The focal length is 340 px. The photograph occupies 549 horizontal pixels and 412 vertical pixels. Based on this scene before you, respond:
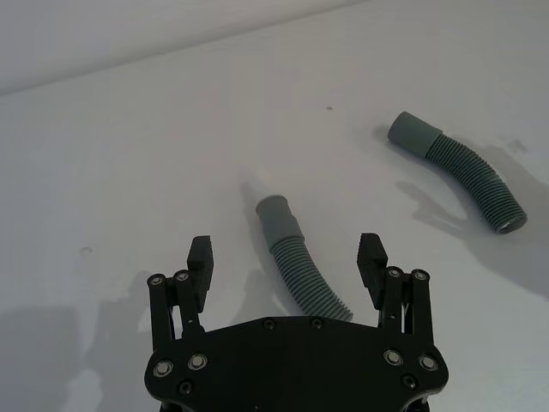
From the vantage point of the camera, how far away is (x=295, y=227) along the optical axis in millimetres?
259

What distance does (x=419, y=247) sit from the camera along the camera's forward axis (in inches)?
10.78

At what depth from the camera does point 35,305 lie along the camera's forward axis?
0.784 ft

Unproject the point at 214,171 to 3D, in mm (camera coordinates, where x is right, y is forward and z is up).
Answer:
(-55, 312, 33)

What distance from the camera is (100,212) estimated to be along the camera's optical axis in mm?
283

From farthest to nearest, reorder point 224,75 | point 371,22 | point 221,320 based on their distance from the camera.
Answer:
point 371,22 > point 224,75 > point 221,320

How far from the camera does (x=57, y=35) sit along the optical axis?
1.169 feet

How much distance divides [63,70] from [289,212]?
1.047 ft

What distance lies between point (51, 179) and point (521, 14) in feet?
2.21

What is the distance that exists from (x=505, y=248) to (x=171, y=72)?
37.8cm

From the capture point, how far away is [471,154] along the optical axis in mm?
302

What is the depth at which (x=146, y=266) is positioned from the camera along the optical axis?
262mm

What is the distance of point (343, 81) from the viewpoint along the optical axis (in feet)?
1.26

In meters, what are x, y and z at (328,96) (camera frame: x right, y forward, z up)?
(0.060, 0.367, 0.120)

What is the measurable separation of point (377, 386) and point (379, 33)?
0.47 m

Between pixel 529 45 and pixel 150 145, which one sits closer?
pixel 150 145

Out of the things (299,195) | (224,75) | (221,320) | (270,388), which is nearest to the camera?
(270,388)

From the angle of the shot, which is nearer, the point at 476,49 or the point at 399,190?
the point at 399,190

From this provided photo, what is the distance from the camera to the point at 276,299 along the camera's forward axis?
0.830 feet

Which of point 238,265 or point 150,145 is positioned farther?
point 150,145

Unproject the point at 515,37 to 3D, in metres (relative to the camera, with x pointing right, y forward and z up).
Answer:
(0.338, 0.468, 0.238)

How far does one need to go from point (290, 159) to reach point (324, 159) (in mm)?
32

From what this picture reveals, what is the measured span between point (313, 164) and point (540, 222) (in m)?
0.21
